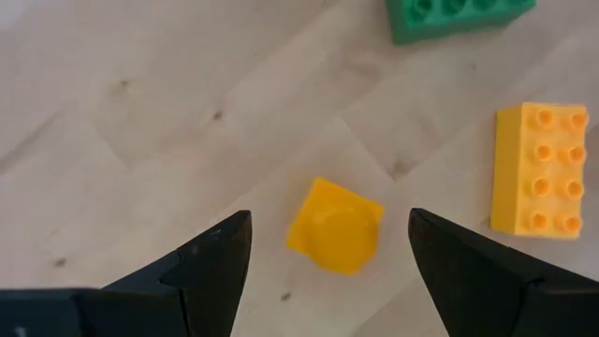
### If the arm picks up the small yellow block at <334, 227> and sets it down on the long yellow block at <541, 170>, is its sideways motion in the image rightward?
yes

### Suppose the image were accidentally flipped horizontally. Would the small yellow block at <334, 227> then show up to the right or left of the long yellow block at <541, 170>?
right

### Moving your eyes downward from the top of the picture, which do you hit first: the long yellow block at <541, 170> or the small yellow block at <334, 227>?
the long yellow block

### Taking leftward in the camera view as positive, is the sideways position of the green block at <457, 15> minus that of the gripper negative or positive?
negative

